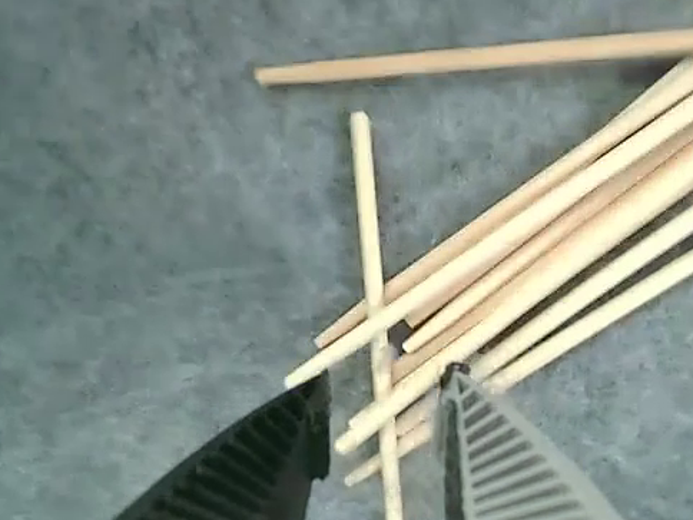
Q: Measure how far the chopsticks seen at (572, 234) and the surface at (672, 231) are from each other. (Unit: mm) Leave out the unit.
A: 23
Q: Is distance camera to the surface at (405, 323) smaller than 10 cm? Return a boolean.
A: False
